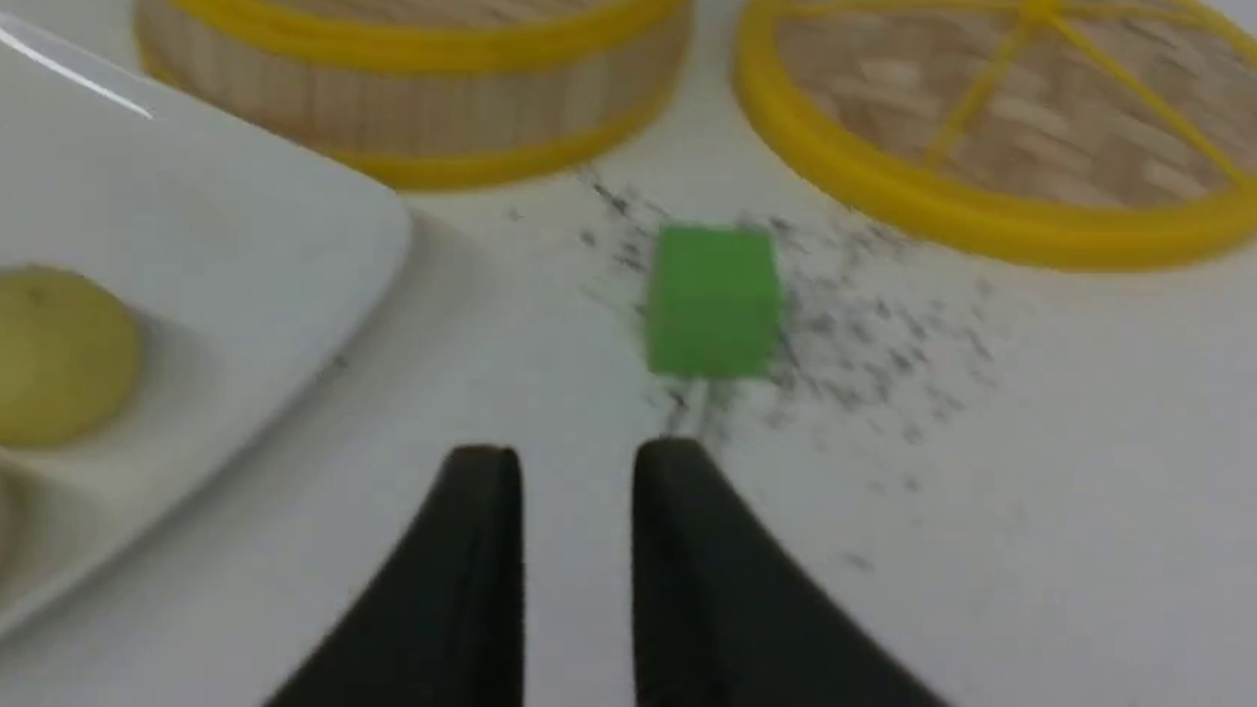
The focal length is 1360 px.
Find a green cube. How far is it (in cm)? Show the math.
Position in the image: (710, 301)
Edge pixels: (710, 379), (718, 227)
Size in the image = sqrt((718 - 710)^2 + (379 - 227)^2) = 152 px
True size ≈ 4.6 cm
Distance = focal length * true size / size in the image = 1360 * 4.6 / 152 = 41.2 cm
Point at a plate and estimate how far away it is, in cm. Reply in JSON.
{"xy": [132, 155], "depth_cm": 47.2}
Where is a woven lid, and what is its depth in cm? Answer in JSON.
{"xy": [1022, 92], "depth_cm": 49.6}
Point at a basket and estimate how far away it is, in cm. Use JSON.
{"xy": [418, 77], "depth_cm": 44.6}
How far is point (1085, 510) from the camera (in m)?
0.382
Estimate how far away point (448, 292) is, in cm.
43.8
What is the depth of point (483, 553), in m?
0.094
